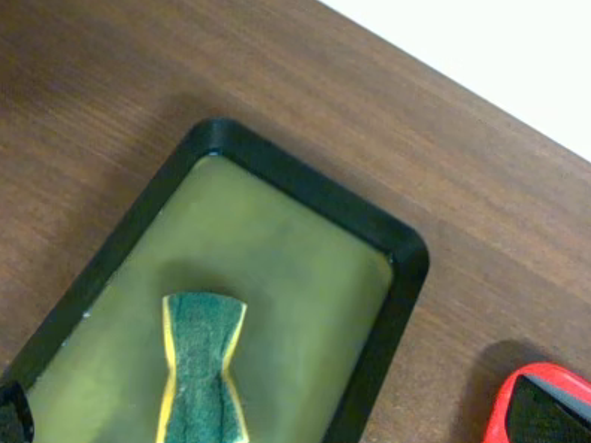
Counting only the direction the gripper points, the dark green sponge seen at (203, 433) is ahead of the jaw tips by 4.9 in.
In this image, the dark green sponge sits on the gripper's left.
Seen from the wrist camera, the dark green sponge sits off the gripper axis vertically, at 5.8 in down.
